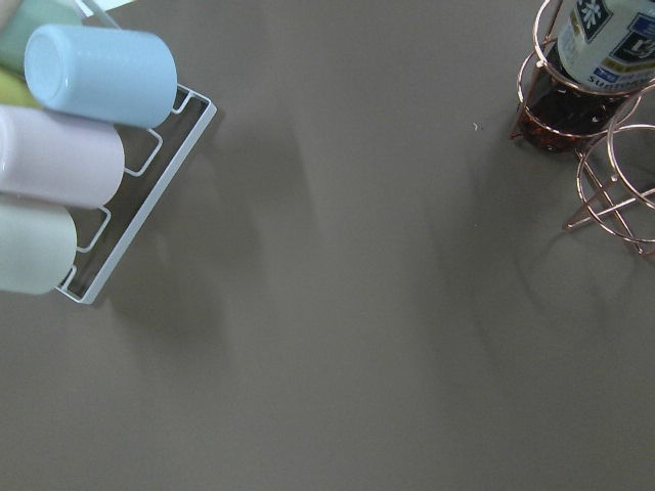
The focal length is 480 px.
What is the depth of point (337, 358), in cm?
39.0
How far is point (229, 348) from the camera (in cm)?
40.9
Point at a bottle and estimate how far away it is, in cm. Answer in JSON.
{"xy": [604, 50], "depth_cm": 26.5}
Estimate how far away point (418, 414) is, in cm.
36.9
